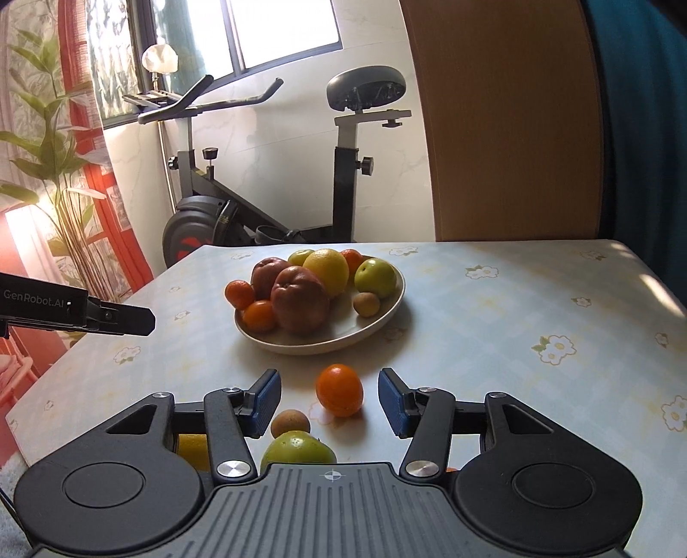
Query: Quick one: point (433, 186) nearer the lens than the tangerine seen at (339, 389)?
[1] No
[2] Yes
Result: [1] No
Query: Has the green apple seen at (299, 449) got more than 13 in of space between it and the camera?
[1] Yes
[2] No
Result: [2] No
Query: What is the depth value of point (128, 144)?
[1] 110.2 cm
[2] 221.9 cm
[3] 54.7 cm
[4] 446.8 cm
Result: [1] 110.2 cm
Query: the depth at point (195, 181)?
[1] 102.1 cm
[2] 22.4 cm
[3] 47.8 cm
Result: [1] 102.1 cm
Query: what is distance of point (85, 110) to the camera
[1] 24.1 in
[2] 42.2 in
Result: [1] 24.1 in
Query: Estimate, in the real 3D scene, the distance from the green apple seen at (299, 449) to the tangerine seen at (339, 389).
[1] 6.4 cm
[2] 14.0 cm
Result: [1] 6.4 cm
